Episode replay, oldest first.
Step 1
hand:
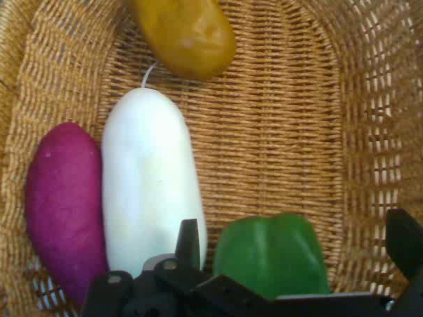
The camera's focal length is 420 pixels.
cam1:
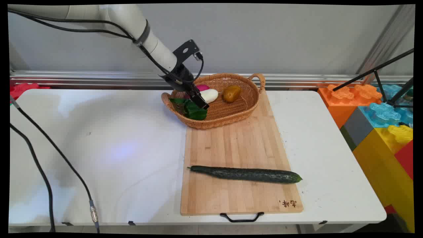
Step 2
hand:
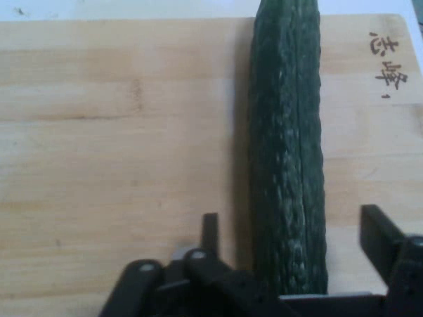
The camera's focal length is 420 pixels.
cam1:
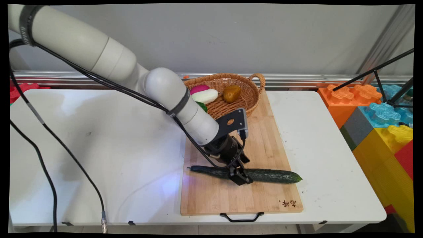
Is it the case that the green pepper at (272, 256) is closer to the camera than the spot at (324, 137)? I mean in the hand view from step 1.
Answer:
yes
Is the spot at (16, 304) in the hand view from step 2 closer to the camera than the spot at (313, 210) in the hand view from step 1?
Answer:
yes
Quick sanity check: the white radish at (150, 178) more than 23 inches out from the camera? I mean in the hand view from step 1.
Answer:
no
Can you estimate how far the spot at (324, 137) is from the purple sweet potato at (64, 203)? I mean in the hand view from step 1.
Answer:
6.8 inches
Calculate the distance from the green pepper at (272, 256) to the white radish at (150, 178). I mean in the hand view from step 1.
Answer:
3.2 inches
